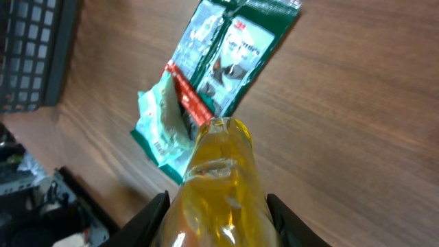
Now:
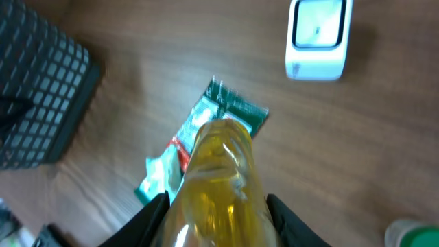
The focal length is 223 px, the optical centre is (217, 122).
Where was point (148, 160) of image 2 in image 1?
[140, 93]
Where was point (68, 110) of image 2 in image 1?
[53, 42]
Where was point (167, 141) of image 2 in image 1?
[162, 67]
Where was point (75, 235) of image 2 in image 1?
[84, 178]
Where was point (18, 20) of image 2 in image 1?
out of view
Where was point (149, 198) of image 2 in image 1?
[147, 139]
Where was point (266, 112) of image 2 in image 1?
[297, 8]
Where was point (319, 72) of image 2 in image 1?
out of view
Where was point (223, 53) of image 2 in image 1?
out of view
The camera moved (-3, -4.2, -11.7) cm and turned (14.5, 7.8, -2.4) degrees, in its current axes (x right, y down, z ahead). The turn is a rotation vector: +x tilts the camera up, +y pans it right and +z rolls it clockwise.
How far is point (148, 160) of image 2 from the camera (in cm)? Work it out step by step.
Same point in image 1: (140, 93)
Lens distortion: small
Corrected for the turn = (140, 93) rotated by (-14.5, -7.8, 2.4) degrees = (104, 146)
Shift in x = 104 − 148 = -44 px
Pixels from centre = 104 − 217 = -113 px
Depth = (focal length × move right − pixels from centre × move ahead) / shift = (223 × (-3) − (-113) × (-11.7)) / (-44) = (-669 − 1322.1) / (-44) = -1991.1 / (-44) = 45.3 cm
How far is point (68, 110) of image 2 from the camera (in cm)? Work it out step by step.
Same point in image 1: (53, 42)
Lens distortion: small
Corrected for the turn = (53, 42) rotated by (-14.5, -7.8, 2.4) degrees = (16, 89)
Shift in x = 16 − 68 = -52 px
Pixels from centre = 16 − 217 = -201 px
Depth = (focal length × move right − pixels from centre × move ahead) / shift = (223 × (-3) − (-201) × (-11.7)) / (-52) = (-669 − 2351.7) / (-52) = -3020.7 / (-52) = 58.1 cm
